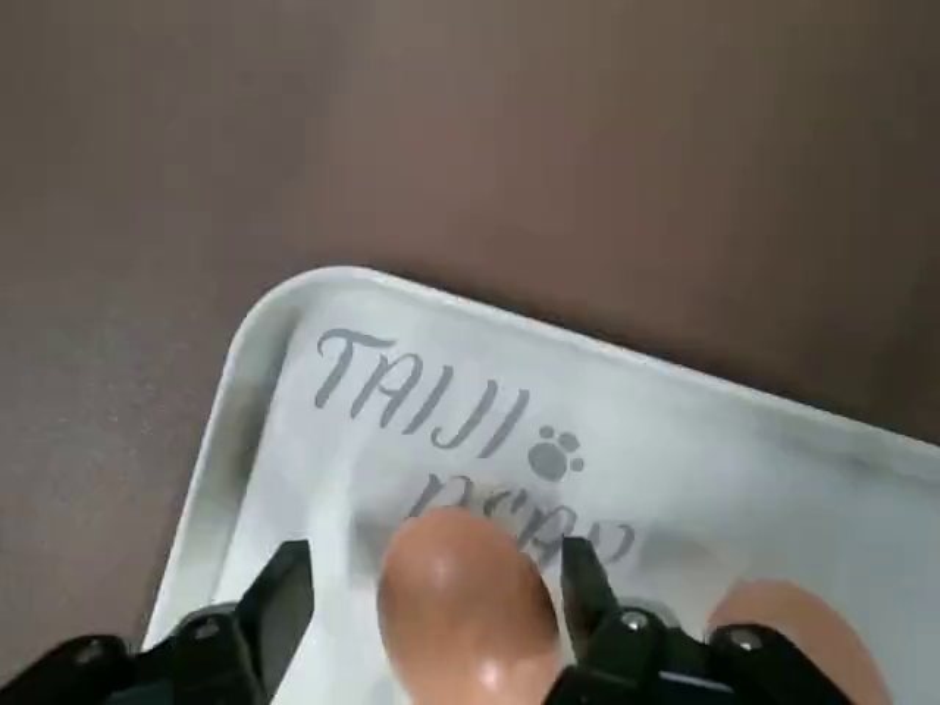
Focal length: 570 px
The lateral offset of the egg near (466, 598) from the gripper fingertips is 7 millimeters to the right.
